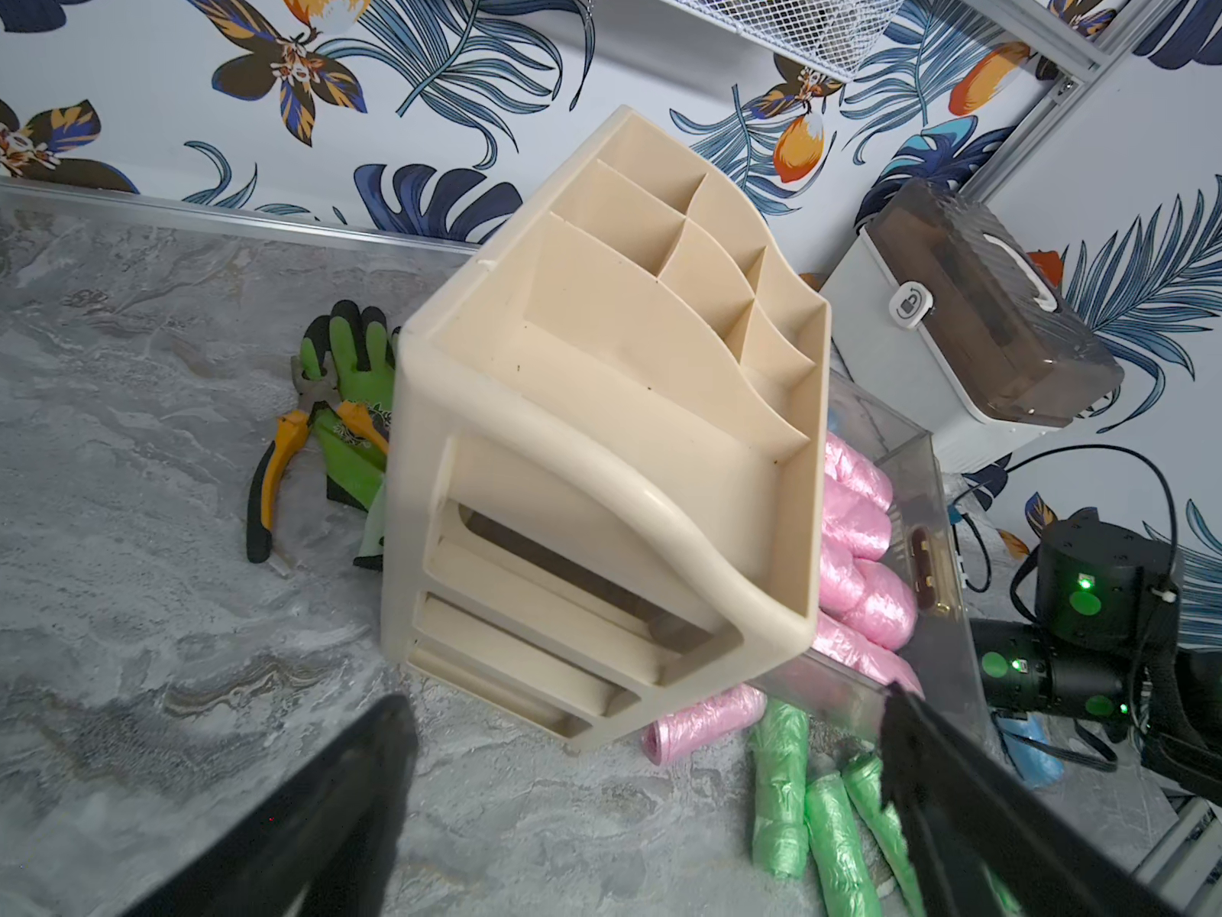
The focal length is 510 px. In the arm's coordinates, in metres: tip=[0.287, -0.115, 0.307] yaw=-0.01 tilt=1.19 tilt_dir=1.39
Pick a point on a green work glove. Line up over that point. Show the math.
Green work glove: pixel (351, 373)
Spot straight below the gripper: (450, 832)
Error right in the image ≈ -0.149 m
Error up in the image ≈ 0.281 m
Image right, in the arm's axes = (cos(yaw), sin(yaw)) = (cos(-0.01), sin(-0.01)) = (1.000, -0.010)
Image up, in the arm's axes = (-sin(yaw), cos(yaw)) = (0.010, 1.000)
Move = error right × image right + error up × image up = -0.149 × (1.000, -0.010) + 0.281 × (0.010, 1.000) = (-0.146, 0.282) m
Target = tip + move = (0.287, -0.115) + (-0.146, 0.282) = (0.141, 0.167) m
Length of the move = √((-0.146)² + 0.282²) = 0.318 m
Lined up already (within 0.02 m)? 0.318 ≥ 0.02, so no
